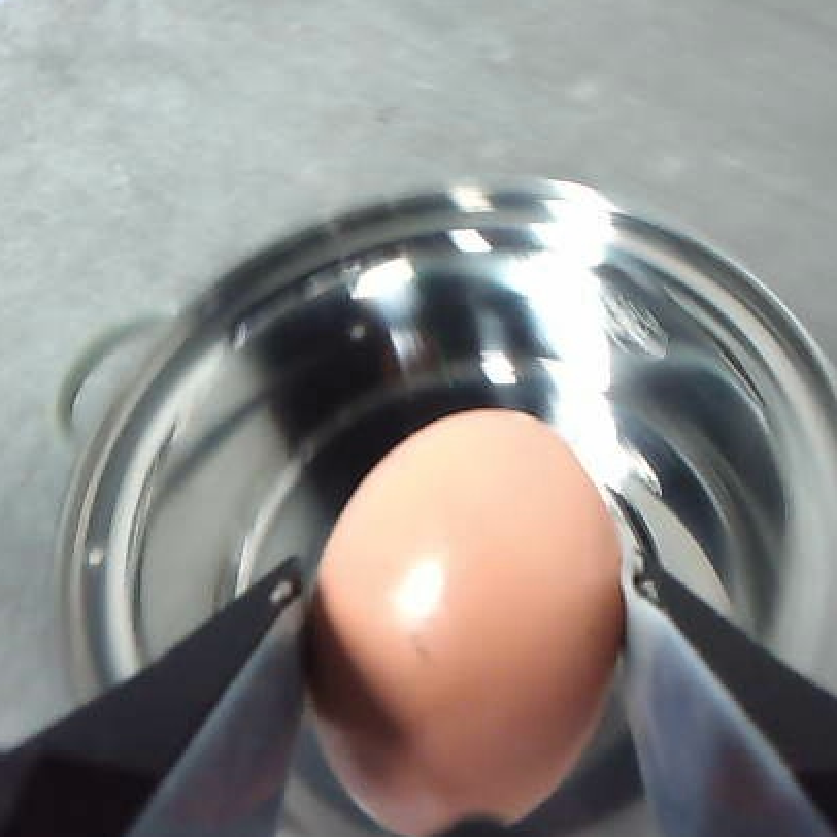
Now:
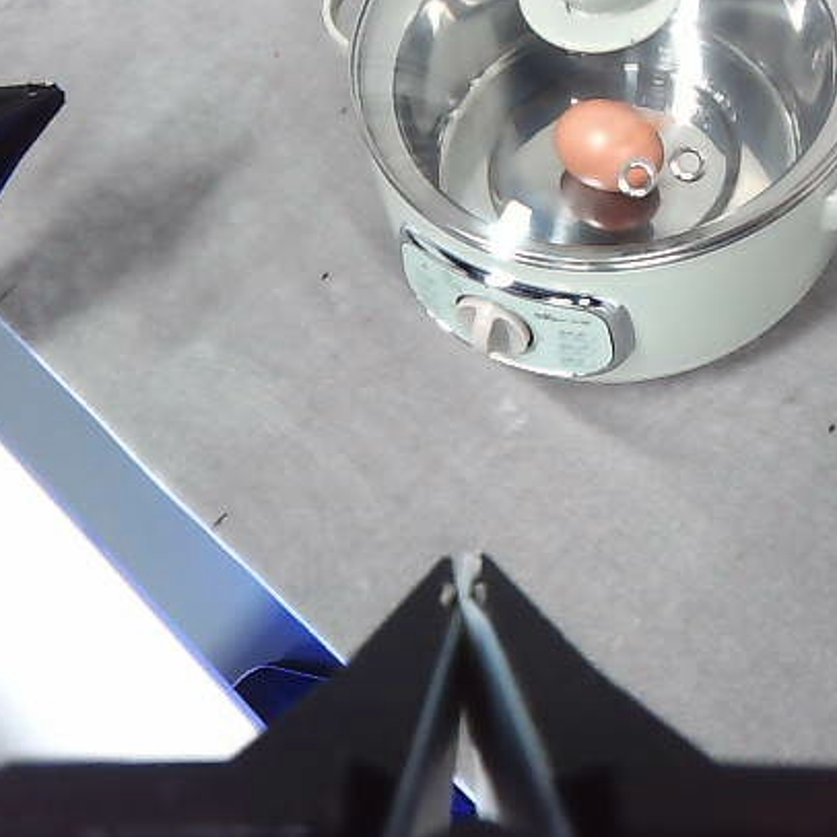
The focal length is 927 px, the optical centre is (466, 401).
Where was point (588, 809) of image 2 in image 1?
on the gripper
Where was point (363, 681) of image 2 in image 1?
on the gripper
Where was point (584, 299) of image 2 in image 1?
out of view
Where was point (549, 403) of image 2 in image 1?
out of view
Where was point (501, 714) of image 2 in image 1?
on the gripper
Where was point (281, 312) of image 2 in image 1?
hidden
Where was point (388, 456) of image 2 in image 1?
out of view
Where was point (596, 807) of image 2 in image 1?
on the gripper
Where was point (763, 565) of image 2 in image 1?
out of view
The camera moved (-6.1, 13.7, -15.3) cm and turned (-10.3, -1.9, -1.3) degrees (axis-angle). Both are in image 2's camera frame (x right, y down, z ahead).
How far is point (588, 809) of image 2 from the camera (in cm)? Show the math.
In image 1: it moves with the camera, so can't triangulate
Depth by eye ~ 6.4 cm
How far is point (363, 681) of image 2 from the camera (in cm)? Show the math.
In image 1: it moves with the camera, so can't triangulate
Depth by eye ~ 9.2 cm
